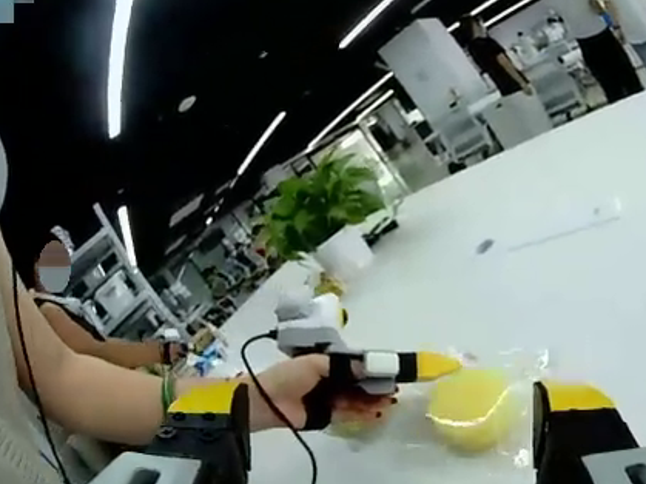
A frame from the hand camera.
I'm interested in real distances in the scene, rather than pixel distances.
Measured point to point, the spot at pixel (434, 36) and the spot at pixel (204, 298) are 598 cm apart.
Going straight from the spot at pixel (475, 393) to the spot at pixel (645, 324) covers 17 cm.
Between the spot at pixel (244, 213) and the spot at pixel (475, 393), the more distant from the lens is the spot at pixel (244, 213).
